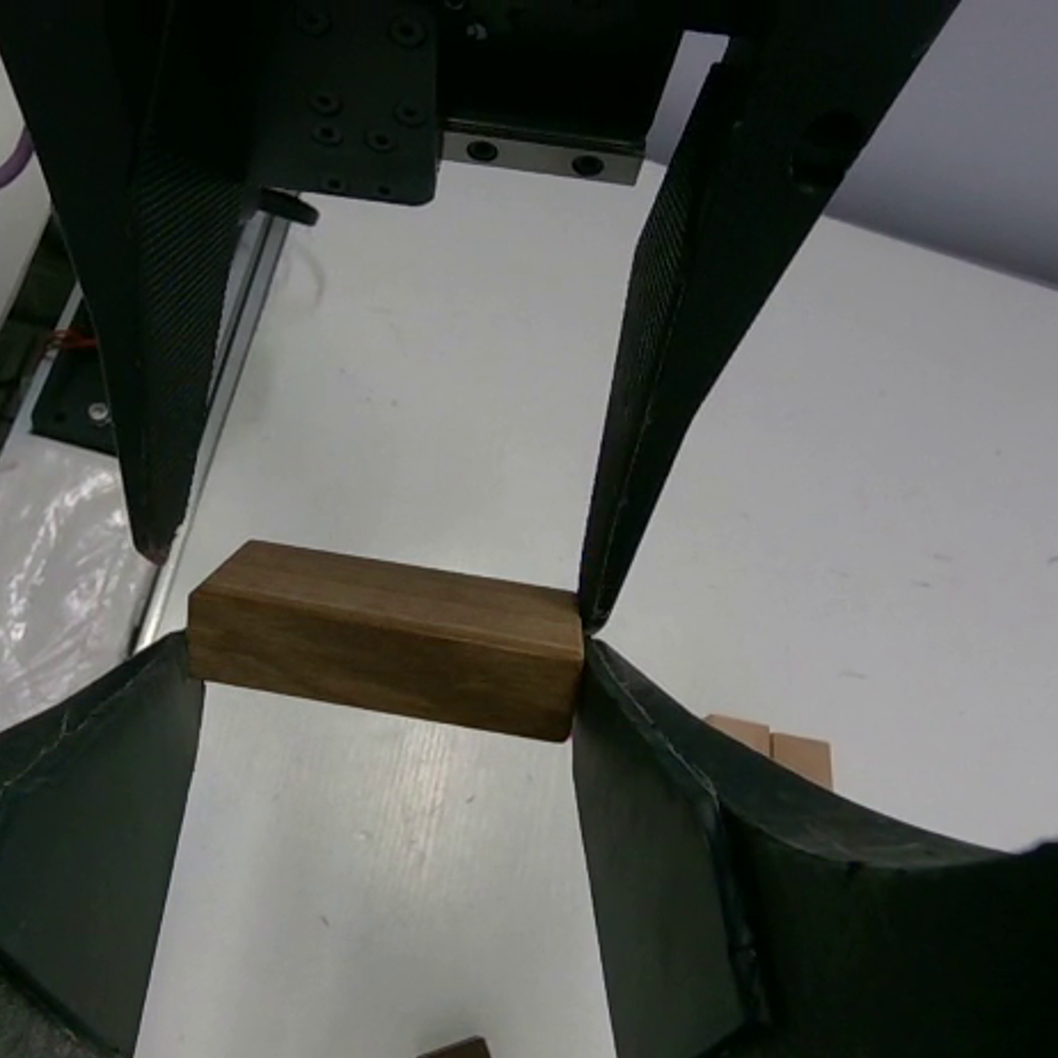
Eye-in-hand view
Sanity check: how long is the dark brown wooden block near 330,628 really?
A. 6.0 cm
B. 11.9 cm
A. 6.0 cm
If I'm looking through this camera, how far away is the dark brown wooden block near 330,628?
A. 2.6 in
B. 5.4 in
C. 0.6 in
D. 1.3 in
B. 5.4 in
